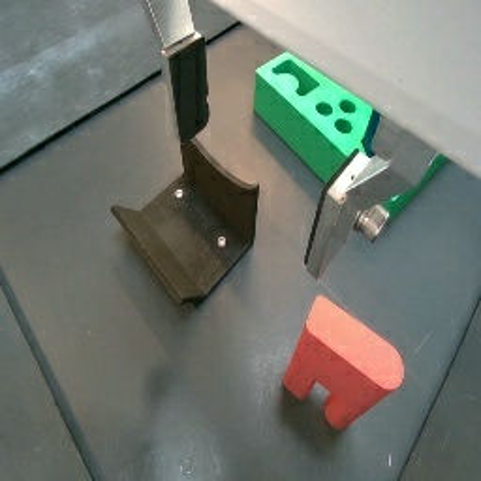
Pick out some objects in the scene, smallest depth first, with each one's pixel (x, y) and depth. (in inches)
- red block: [357, 367]; 7.2 in
- black plastic bracket: [201, 224]; 13.6 in
- green block with holes: [324, 123]; 14.3 in

